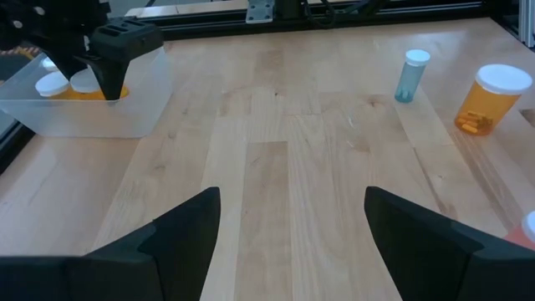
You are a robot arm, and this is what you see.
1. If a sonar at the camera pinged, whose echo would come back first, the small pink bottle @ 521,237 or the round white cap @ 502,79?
the small pink bottle
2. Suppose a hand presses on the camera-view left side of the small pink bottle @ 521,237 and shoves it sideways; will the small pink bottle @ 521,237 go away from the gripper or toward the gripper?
away from the gripper
